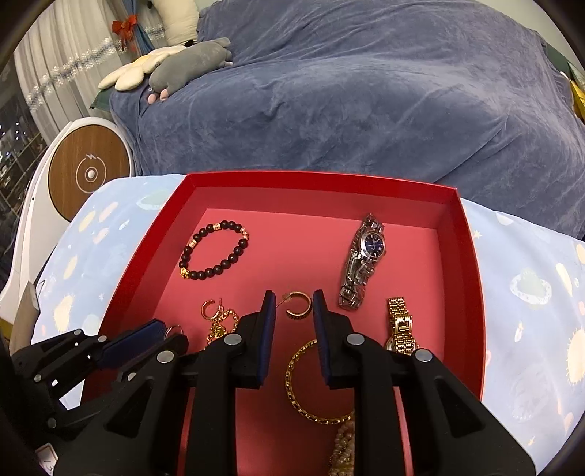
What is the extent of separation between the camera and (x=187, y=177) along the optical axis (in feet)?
0.643

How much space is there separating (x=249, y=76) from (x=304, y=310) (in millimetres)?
754

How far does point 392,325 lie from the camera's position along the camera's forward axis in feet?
0.430

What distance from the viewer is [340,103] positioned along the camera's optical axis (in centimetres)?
51.0

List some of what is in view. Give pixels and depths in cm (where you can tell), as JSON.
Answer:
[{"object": "red tray", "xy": [329, 179], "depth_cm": 16.6}, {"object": "gold watch", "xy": [400, 325], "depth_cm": 12.4}, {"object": "silver watch", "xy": [361, 263], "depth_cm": 16.0}, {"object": "gold bangle", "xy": [311, 388]}, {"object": "dark beaded bracelet", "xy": [213, 254]}]

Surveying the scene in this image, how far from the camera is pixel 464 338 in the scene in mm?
94

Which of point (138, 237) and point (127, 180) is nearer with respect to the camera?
point (138, 237)

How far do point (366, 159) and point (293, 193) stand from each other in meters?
0.477

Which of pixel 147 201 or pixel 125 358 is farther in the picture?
pixel 147 201

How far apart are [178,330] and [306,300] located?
0.108m

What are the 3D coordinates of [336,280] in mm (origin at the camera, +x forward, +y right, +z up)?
(164, 32, -31)

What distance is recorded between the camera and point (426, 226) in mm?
173

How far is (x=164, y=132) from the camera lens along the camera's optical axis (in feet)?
2.415

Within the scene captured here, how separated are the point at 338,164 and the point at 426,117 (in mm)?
296

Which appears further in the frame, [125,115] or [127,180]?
[125,115]

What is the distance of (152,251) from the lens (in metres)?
0.166

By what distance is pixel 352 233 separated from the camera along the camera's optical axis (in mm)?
186

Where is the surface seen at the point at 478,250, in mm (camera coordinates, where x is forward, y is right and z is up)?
(147, 162, -11)
